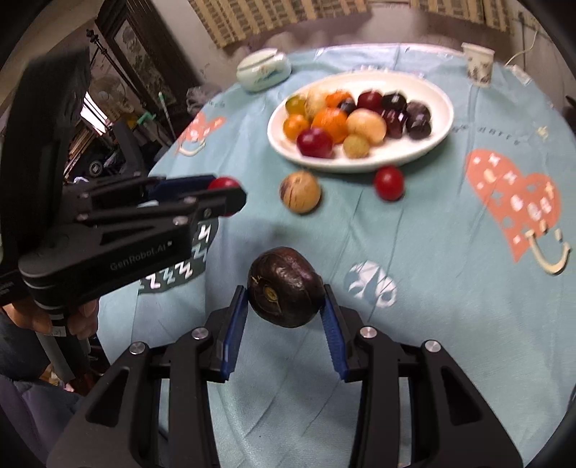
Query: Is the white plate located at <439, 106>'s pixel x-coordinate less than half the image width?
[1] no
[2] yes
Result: [1] no
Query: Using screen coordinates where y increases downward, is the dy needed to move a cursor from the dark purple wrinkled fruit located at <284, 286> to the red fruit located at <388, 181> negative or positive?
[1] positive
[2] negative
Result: [2] negative
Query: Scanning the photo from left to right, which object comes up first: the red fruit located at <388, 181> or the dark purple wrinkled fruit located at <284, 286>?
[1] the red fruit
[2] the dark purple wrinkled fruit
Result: [2] the dark purple wrinkled fruit
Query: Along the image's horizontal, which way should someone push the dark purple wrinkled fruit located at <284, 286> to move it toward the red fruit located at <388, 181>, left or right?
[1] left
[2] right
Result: [2] right
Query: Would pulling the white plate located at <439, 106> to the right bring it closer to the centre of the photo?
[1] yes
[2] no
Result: [2] no
